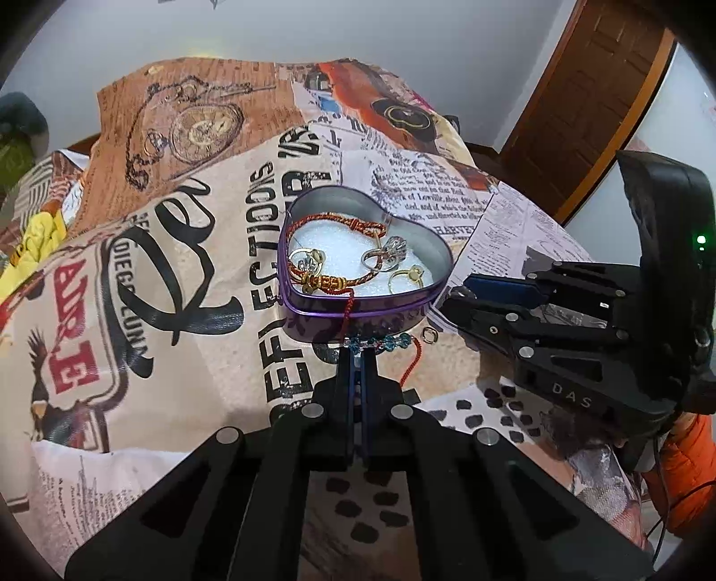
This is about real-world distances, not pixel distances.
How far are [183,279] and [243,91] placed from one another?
409 millimetres

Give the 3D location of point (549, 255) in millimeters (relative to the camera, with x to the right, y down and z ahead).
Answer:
(190, -32, 225)

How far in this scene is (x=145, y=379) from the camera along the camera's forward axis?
11.5 centimetres

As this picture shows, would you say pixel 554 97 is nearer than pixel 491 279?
No

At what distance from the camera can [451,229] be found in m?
0.220

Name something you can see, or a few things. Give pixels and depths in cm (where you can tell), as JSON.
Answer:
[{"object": "blue-bead bracelet", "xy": [389, 343]}, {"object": "red-gold cord bracelet", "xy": [330, 282]}, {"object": "wooden door", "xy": [595, 89]}, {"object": "small gold ring", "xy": [429, 336]}, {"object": "purple heart-shaped tin", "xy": [358, 308], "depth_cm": 12.7}]

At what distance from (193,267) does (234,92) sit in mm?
400

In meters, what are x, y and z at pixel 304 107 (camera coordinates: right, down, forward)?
(-0.084, -0.284, 0.360)

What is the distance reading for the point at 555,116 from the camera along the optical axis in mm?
1222

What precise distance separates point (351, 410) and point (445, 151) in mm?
587

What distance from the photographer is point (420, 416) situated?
0.076 meters

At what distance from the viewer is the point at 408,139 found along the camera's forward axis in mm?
507

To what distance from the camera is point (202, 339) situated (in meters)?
0.130

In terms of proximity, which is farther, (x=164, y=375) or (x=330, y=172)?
(x=330, y=172)

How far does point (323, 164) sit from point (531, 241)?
8.38 inches

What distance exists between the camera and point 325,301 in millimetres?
118

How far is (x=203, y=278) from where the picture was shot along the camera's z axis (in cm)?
15.4

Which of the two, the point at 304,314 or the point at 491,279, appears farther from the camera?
the point at 491,279
